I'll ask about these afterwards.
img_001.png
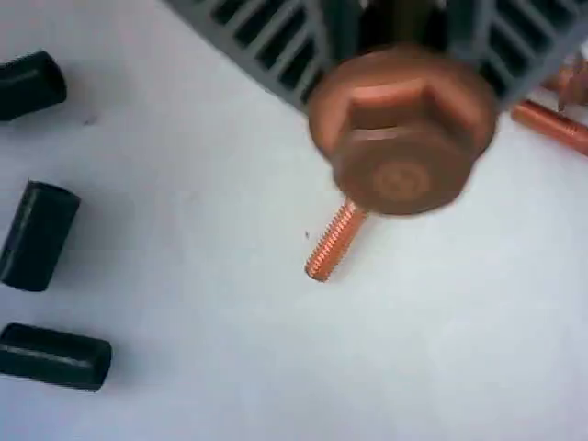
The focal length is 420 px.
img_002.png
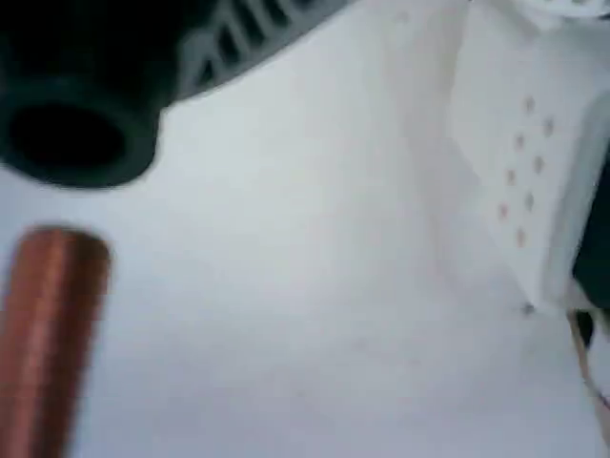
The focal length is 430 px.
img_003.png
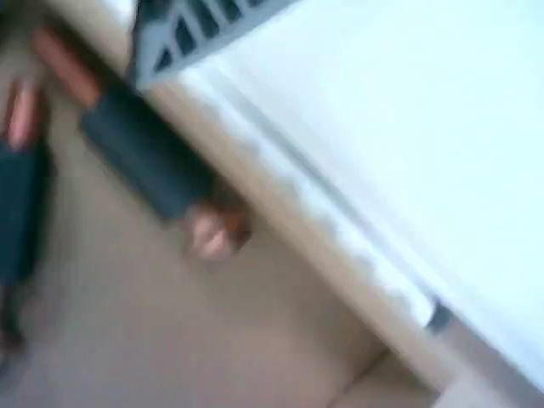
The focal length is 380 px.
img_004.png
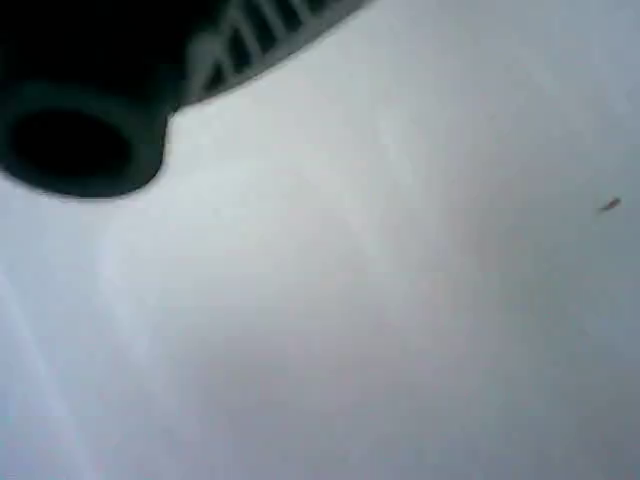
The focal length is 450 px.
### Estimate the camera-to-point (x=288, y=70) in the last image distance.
7.4 inches, roughly.

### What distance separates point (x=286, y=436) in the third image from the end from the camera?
8.3 inches, roughly.

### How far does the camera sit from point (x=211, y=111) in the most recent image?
The depth is 7.7 inches.

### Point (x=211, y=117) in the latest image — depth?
Looks like 7.8 inches.

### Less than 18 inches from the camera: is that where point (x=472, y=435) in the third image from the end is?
yes

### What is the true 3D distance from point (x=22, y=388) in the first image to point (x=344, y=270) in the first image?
I get 9.1 inches.

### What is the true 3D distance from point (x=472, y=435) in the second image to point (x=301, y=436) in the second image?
Roughly 3.3 inches.

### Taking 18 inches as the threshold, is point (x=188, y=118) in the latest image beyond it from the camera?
no

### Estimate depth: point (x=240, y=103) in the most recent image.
7.6 inches.

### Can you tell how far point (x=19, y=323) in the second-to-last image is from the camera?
About 8.9 inches.

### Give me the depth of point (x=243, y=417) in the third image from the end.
8.3 inches, roughly.

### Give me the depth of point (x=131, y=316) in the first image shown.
Around 11.3 inches.

